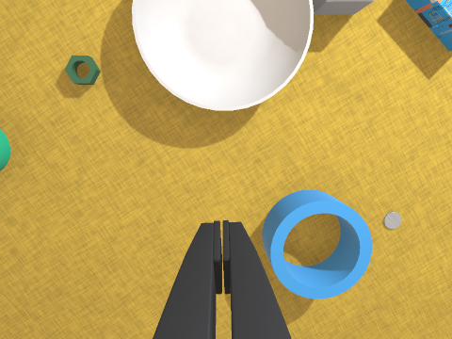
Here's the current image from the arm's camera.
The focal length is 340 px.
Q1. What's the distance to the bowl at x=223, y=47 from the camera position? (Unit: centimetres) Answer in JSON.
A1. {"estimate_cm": 33.6}

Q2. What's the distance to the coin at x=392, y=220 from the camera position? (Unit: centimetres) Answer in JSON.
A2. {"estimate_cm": 37.9}

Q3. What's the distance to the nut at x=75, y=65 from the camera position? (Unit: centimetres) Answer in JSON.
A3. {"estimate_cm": 32.6}

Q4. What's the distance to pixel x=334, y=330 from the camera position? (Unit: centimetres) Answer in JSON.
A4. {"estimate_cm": 39.8}

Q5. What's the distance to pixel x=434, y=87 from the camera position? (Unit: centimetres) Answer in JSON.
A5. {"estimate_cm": 36.0}

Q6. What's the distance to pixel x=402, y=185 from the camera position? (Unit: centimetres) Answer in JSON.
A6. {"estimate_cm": 37.5}

